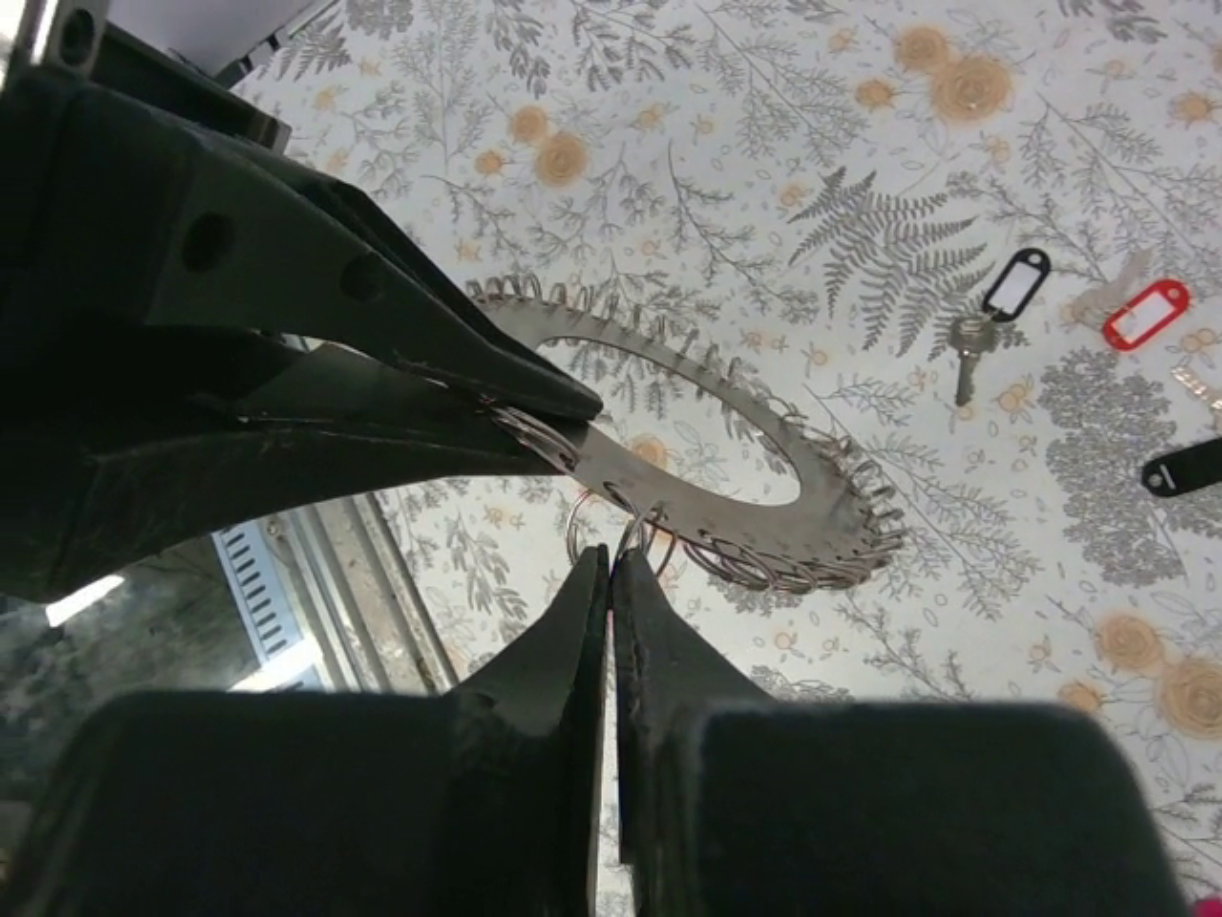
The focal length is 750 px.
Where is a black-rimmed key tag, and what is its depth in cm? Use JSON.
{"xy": [1028, 268], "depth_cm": 42.7}
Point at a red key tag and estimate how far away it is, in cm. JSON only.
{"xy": [1165, 300], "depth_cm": 40.4}
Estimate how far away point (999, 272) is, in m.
0.432
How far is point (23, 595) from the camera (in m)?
0.087
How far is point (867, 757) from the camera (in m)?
0.033
